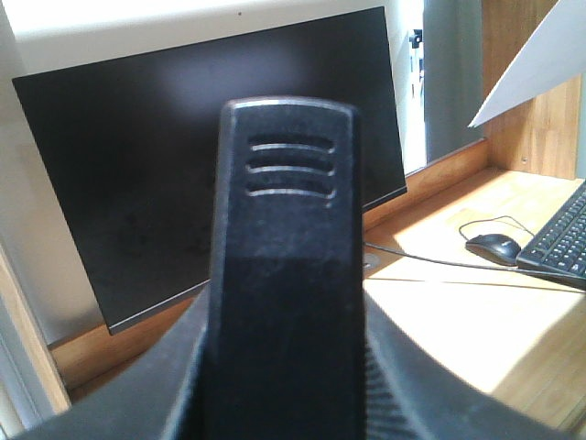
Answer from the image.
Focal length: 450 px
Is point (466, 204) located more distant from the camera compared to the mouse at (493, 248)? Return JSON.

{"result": true}

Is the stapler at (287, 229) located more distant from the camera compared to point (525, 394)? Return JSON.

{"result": false}

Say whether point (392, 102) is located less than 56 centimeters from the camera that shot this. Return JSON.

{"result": false}

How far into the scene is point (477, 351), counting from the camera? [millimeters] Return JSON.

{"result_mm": 614}

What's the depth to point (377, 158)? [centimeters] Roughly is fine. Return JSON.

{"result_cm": 80}

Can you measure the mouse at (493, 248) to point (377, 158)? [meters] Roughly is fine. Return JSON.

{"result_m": 0.26}

